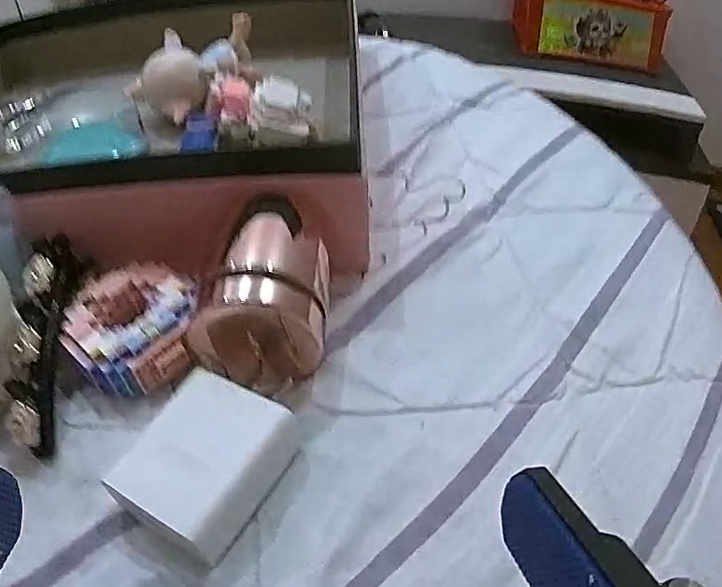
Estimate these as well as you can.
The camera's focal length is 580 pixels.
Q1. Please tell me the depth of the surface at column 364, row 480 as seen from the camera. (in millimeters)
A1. Close to 169mm.

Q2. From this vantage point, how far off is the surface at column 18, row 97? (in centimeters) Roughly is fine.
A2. The camera is 37cm from the surface at column 18, row 97.

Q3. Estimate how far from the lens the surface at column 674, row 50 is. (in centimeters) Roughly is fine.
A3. Looks like 123cm.

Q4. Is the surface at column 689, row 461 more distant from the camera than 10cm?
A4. Yes.

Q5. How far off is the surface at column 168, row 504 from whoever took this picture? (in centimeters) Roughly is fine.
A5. 14cm.

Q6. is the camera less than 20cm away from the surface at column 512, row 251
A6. No.

